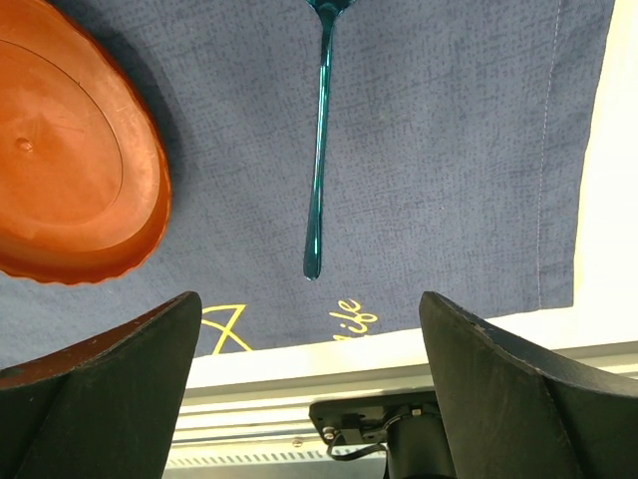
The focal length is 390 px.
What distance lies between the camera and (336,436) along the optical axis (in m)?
0.39

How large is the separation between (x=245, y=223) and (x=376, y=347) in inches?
5.88

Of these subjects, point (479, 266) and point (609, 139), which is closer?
point (609, 139)

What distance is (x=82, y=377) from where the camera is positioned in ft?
0.24

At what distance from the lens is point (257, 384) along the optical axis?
36.0 cm

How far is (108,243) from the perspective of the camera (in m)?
0.25

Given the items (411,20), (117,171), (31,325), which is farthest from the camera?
(31,325)

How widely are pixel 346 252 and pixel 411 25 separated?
0.425 feet

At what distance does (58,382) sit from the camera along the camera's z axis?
2.60 inches

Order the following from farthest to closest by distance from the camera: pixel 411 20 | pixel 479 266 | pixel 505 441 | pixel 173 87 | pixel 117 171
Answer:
pixel 479 266, pixel 117 171, pixel 173 87, pixel 411 20, pixel 505 441

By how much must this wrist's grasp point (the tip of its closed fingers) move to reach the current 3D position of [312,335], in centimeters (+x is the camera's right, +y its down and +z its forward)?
(-0.1, 5.0, 14.8)

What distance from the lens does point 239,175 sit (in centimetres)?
21.5

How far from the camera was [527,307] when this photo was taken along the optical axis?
26.2 centimetres

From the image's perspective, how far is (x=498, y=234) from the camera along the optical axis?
228 millimetres

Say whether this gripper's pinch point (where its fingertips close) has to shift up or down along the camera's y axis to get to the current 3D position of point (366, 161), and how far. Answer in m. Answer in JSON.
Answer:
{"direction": "up", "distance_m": 0.063}

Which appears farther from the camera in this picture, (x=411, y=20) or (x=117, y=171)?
(x=117, y=171)

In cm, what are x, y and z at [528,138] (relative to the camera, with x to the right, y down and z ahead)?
(10.4, -5.2, 19.2)

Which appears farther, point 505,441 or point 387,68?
point 387,68

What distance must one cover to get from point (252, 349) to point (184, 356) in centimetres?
19.1

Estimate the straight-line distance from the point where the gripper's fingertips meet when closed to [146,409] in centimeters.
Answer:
6.8

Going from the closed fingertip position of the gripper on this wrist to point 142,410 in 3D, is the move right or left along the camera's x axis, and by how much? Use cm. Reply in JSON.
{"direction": "left", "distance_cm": 4.1}

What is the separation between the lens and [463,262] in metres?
0.24

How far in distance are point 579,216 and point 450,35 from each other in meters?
0.13

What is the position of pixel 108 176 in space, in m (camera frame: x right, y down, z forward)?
(-0.120, -0.038, 0.221)

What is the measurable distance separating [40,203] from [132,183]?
0.07 m

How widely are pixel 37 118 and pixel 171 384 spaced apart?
0.17 m

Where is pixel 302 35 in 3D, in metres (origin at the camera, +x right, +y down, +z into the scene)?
(-0.007, -0.091, 0.170)
